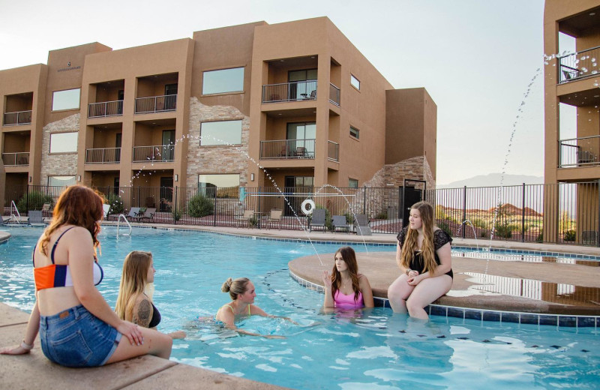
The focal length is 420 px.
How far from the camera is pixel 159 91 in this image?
2675 centimetres

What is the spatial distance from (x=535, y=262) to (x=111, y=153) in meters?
26.3

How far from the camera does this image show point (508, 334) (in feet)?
13.7

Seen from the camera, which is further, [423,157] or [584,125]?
[423,157]

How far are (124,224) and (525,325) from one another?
17.4m

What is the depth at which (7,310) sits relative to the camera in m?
3.41

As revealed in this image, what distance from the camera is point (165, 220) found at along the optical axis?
21484 mm

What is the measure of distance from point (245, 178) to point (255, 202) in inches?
70.5

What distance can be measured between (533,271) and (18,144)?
35464 mm

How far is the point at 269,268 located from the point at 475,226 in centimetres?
1196

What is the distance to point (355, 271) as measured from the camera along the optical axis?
16.0 feet

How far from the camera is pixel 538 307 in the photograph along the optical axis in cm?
435

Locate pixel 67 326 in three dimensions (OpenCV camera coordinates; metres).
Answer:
(-1.17, 0.66, 2.14)

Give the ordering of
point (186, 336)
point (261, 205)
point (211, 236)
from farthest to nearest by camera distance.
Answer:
1. point (261, 205)
2. point (211, 236)
3. point (186, 336)

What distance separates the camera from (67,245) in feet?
6.79

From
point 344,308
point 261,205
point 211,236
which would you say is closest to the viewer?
point 344,308

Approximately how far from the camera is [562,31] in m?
16.7

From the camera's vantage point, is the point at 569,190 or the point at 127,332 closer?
the point at 127,332

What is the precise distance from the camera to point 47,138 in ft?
94.9

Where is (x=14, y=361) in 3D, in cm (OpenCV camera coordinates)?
(-153, 89, 227)

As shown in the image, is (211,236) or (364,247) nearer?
(364,247)

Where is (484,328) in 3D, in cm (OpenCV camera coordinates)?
(188, 136, 433)

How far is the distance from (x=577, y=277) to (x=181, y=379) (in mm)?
6106
